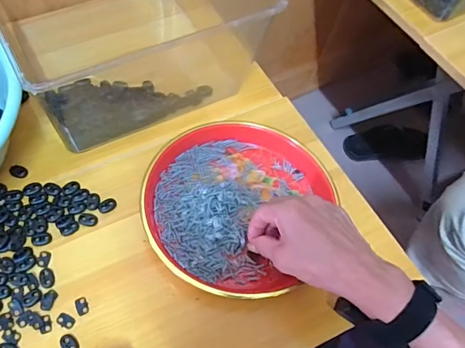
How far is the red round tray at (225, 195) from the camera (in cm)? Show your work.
Opposite edges: (141, 203), (338, 203)
True span ~ 22.8 cm
Apparent span = 338 - 141 = 197 px
Focal length ~ 420 px
Depth = focal length * true span / apparent span = 420 * 22.8 / 197 = 48.6 cm
